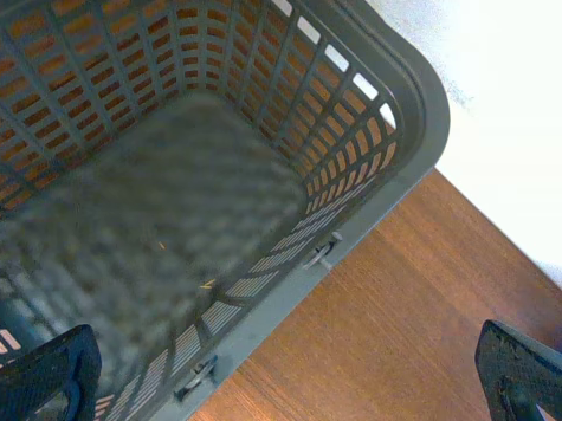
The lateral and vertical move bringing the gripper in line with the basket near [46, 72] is 21.0 cm left and 3.3 cm up.
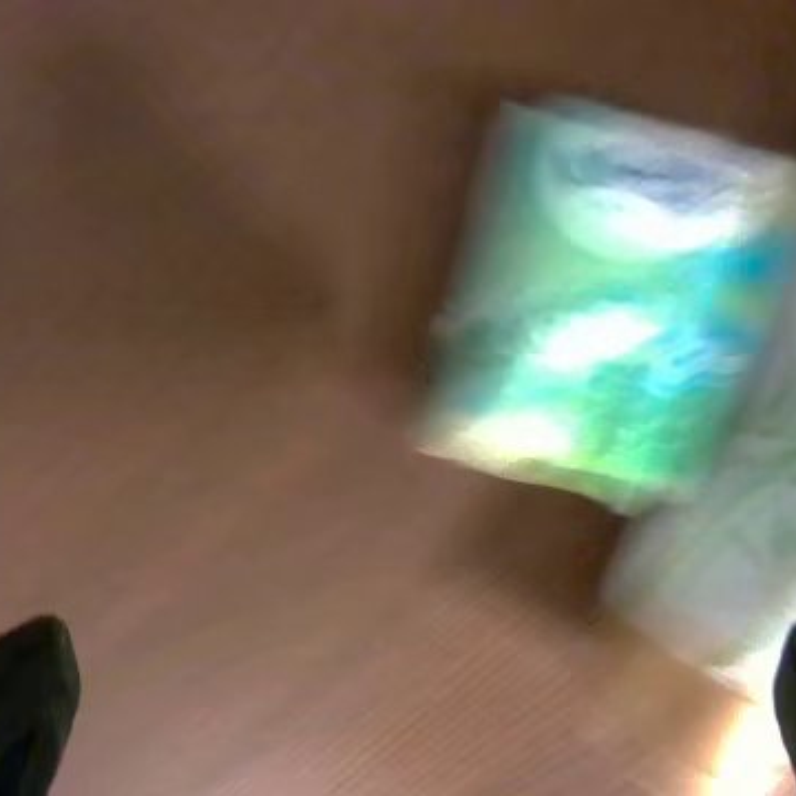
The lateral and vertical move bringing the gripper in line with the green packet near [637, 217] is 4.2 cm right and 4.4 cm up.
